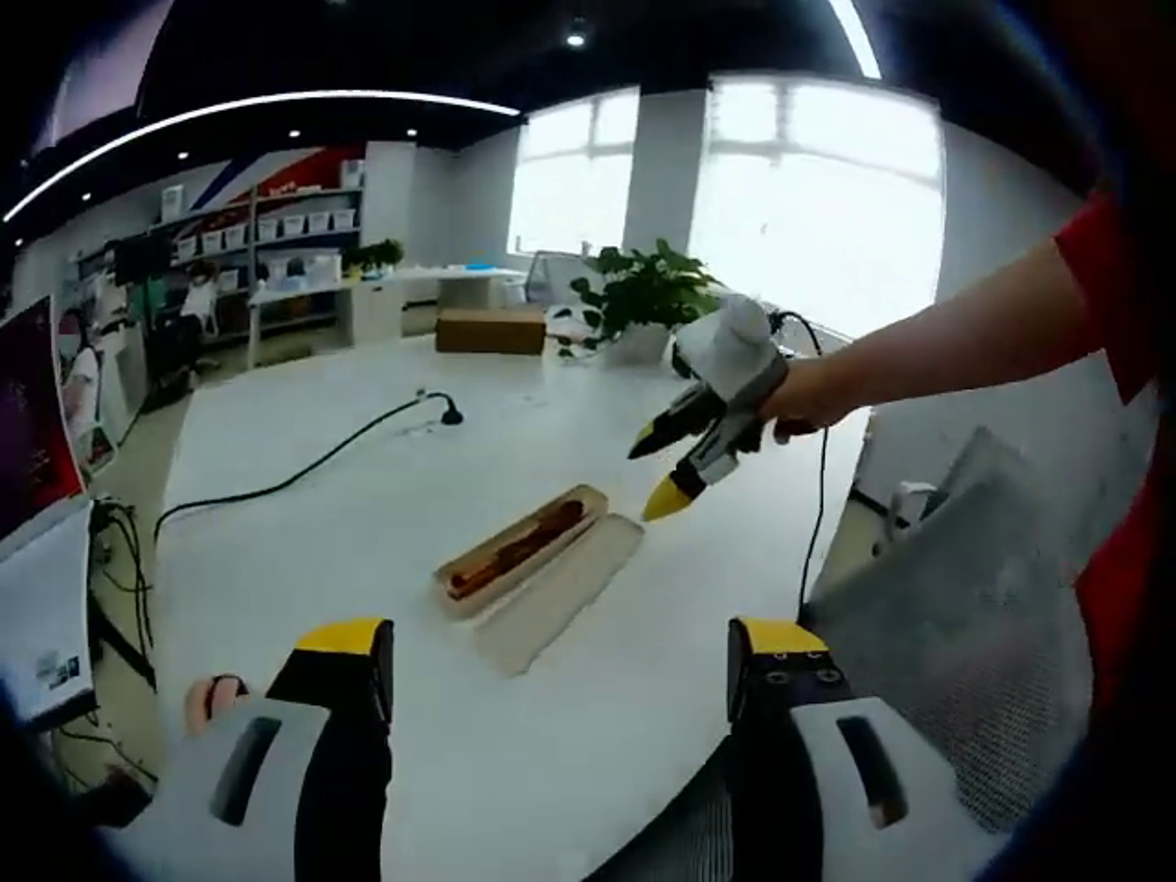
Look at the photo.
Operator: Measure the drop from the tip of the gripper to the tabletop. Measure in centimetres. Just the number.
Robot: 20.0
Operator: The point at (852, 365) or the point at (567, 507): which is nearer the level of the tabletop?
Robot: point at (567, 507)
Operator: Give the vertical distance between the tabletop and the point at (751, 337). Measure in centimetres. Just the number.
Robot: 26.4
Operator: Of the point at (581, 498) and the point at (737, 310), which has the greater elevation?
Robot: point at (737, 310)
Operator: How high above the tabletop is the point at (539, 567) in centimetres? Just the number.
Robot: 0.0
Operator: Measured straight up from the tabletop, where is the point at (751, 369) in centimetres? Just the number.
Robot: 23.9
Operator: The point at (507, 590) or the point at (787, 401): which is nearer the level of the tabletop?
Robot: point at (507, 590)
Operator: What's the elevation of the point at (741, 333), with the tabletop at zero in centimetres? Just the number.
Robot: 26.6
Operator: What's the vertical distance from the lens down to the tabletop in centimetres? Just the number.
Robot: 30.4
